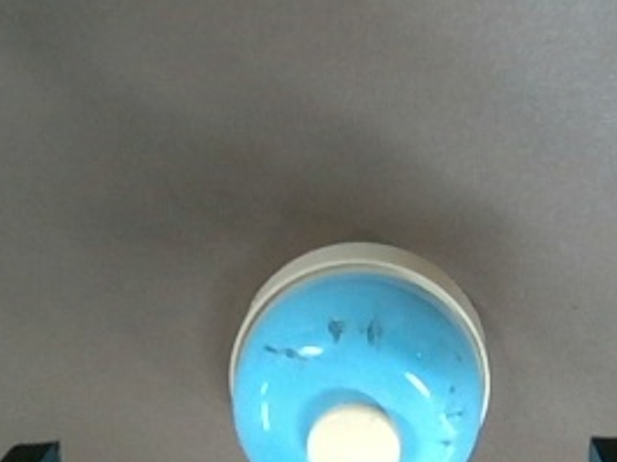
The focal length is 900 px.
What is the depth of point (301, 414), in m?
0.193
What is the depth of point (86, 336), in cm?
23.2
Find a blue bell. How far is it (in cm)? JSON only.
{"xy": [359, 382], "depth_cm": 19.1}
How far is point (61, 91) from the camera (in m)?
0.221
